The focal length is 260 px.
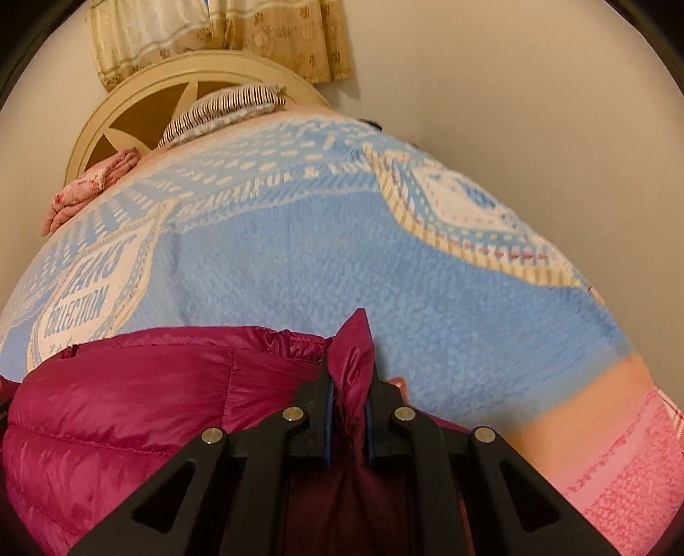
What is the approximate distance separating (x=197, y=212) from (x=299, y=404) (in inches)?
11.70

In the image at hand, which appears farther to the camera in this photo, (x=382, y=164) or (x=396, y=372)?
(x=382, y=164)

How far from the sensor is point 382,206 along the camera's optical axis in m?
0.240

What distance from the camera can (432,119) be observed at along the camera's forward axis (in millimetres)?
1297

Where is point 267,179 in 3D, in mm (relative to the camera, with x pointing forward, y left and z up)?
(314, 102, 150)

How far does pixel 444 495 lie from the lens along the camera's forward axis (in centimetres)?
4.1

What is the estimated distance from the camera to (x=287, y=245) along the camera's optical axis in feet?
0.683

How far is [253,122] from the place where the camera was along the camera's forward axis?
0.774m

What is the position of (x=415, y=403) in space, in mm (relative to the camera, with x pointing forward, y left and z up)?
(114, -33, -52)

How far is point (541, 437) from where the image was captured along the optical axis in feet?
0.296

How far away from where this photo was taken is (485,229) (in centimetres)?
20.1

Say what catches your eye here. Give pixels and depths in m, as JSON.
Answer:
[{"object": "jacket", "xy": [128, 385], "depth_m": 0.102}]

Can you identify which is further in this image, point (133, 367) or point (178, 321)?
point (178, 321)

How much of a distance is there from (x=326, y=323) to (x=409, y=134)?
176.7 cm

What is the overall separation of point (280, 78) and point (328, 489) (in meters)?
1.560

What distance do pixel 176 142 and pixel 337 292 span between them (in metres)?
1.208

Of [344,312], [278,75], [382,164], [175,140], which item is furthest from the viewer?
[278,75]

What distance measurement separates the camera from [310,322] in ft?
0.503
